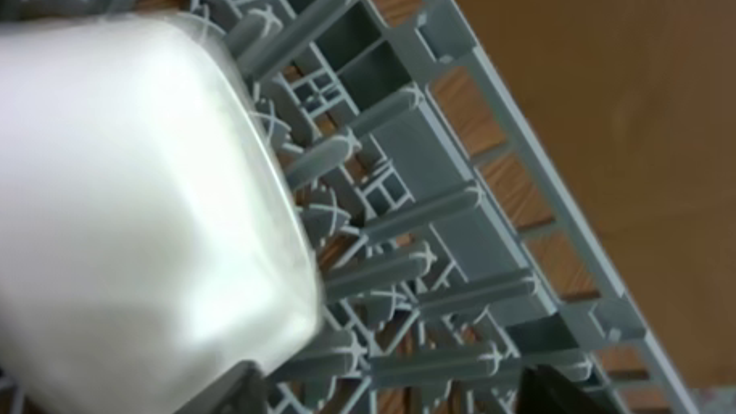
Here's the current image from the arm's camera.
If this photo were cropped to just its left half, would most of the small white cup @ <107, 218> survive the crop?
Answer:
yes
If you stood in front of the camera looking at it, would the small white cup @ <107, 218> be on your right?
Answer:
yes
